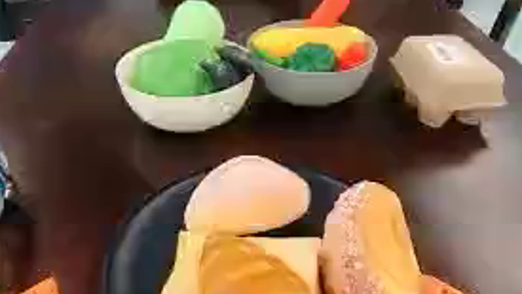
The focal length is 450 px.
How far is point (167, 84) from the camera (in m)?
0.49
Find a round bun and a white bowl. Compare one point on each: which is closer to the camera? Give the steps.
Round bun: at (369, 266), depth ~ 30.8 cm
White bowl: at (171, 114), depth ~ 49.5 cm
Comparison: 30.8 < 49.5
Closer to the camera: round bun
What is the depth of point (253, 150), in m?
0.51
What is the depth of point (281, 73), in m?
0.53
